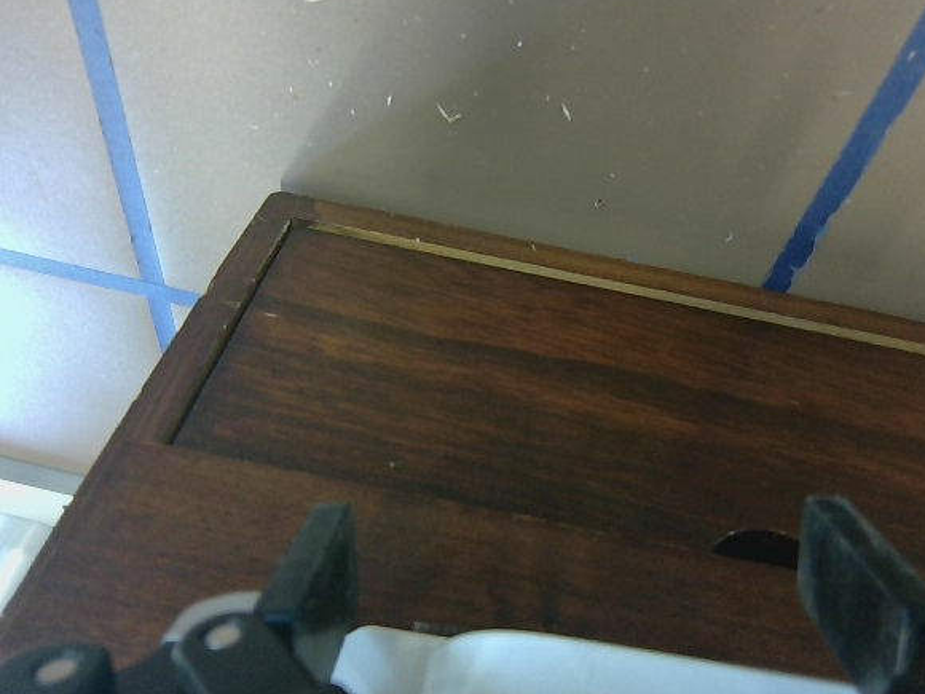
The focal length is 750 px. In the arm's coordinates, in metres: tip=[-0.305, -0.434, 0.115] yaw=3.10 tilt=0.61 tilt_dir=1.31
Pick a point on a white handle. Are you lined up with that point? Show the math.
White handle: pixel (528, 667)
Where the gripper would land, going straight down: (618, 173)
Error right in the image: about -0.005 m
Error up in the image: about -0.012 m
Image right, in the arm's axes = (cos(yaw), sin(yaw)) = (cos(3.10), sin(3.10)) = (-0.999, 0.042)
Image up, in the arm's axes = (-sin(yaw), cos(yaw)) = (-0.042, -0.999)
Move = error right * image right + error up * image up = -0.005 * (-0.999, 0.042) + (-0.012) * (-0.042, -0.999) = (0.005, 0.012) m
Target = tip + move = (-0.305, -0.434) + (0.005, 0.012) = (-0.300, -0.422) m
Distance to move = sqrt(0.005^2 + 0.012^2) = 0.013 m
Lined up (within 0.02 m)? 0.013 < 0.02, so yes
